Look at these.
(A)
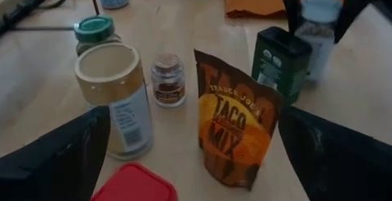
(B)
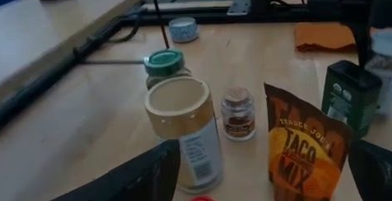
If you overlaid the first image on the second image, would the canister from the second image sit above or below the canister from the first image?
below

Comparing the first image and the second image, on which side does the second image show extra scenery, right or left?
left

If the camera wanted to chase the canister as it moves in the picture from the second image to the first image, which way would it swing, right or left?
left

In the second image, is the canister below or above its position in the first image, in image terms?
below

